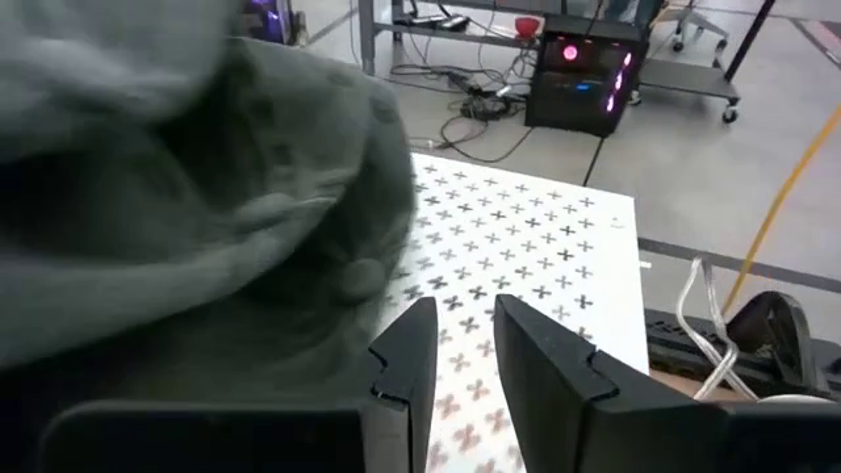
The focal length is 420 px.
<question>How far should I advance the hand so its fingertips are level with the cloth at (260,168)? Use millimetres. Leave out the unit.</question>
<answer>43</answer>
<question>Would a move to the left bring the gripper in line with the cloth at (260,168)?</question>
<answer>yes</answer>
